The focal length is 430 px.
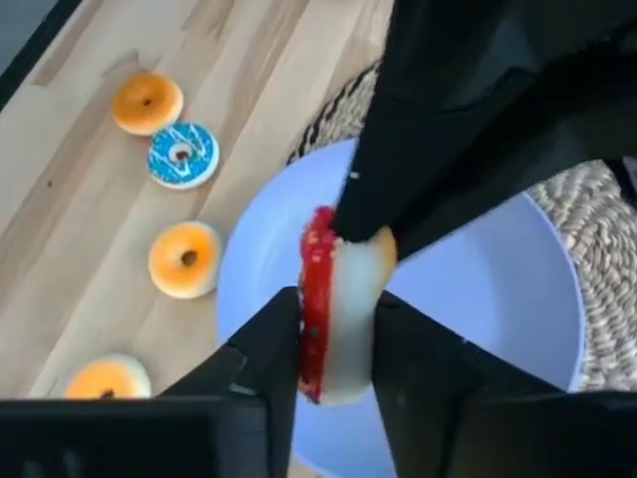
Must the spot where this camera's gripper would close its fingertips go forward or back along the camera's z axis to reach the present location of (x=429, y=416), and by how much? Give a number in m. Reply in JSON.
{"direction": "back", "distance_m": 0.041}

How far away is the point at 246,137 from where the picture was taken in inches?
12.26

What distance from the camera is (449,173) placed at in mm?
101

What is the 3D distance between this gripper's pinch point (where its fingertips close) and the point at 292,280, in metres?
0.159

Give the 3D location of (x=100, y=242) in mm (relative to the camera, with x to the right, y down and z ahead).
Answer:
(-149, 2, 286)

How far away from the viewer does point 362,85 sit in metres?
0.324

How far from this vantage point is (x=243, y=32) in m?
0.346

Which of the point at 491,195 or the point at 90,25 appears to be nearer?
the point at 491,195

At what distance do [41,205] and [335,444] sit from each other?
0.832 ft

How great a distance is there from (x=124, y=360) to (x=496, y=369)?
234mm

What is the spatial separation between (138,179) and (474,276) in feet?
0.769

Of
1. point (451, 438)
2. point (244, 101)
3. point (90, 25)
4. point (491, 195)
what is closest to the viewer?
point (451, 438)

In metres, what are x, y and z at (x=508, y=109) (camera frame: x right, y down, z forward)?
(0.043, -0.029, 0.099)

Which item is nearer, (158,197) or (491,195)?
(491,195)

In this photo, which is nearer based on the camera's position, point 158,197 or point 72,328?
point 72,328

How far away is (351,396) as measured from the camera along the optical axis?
9.6 centimetres

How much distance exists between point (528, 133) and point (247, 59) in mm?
286

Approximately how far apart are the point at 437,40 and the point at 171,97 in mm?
266

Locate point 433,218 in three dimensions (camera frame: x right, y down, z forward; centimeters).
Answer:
(2.6, -0.5, 10.1)

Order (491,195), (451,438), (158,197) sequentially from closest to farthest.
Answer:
(451,438) < (491,195) < (158,197)

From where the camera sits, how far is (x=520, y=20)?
78mm

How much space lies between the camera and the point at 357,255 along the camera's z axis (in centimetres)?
9.4

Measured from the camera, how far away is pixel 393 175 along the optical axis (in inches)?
3.64

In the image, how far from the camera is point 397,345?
0.264 feet

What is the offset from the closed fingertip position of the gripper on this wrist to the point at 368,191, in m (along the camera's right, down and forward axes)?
(0.005, -0.028, -0.016)

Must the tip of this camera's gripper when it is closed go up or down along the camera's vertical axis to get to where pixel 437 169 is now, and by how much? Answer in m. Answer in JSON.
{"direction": "up", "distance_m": 0.033}

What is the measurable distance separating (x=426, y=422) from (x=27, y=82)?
1.293 feet
